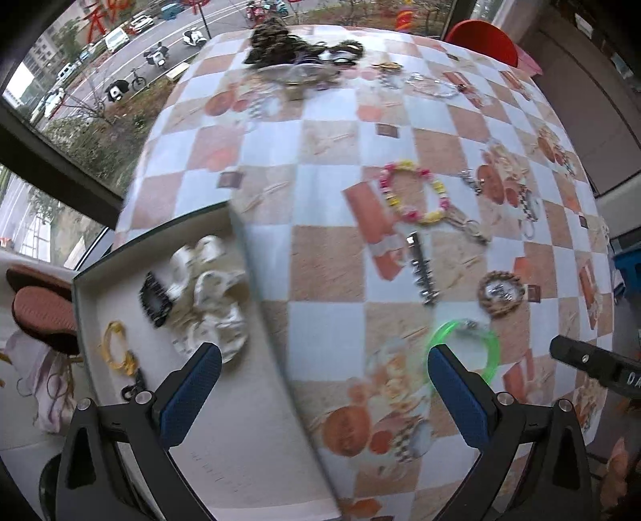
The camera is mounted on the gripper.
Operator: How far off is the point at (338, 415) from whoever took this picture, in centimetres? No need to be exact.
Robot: ~19 centimetres
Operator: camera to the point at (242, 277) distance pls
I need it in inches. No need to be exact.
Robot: ~7 inches
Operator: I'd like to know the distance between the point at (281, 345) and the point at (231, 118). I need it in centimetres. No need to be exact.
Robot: ~26 centimetres
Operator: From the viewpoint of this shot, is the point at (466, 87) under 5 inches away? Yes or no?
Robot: no
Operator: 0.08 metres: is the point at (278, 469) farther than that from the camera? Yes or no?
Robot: yes
